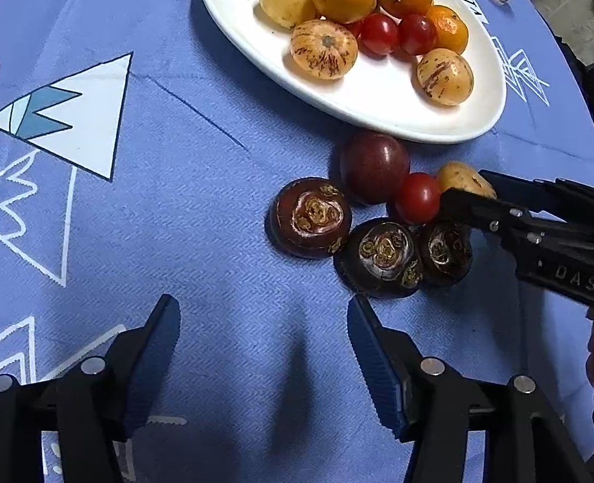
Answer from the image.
Less than 140 millimeters between the lens and the red tomato near [417, 197]? Answer in JSON.
=> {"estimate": false}
Does the yellow striped melon near [461, 179] sit beyond the 90 millimeters mark from the camera? Answer in JSON.
=> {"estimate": true}
Which has the lower depth value, the white plate near [240, 7] or the dark red plum near [374, 166]? Answer in JSON.
=> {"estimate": "dark red plum"}
How far off is point [445, 125] from whoever took this picture in millimeters? Answer in JSON.
=> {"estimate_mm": 211}
From this vantage point, how far off is point [495, 229] in millimeters? Answer in JSON.
=> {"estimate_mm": 150}
